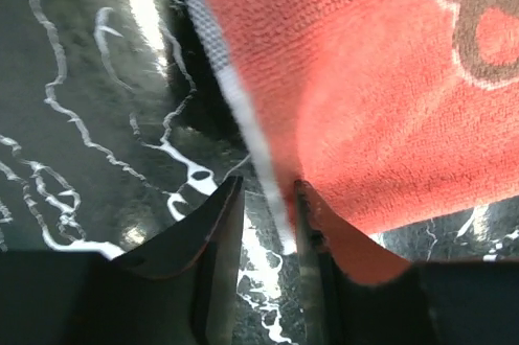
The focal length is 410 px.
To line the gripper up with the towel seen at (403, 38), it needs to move 4.0cm right.
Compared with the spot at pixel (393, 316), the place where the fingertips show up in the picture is higher.
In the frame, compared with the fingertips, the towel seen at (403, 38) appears higher.
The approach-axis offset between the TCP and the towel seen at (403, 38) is 1.8cm.
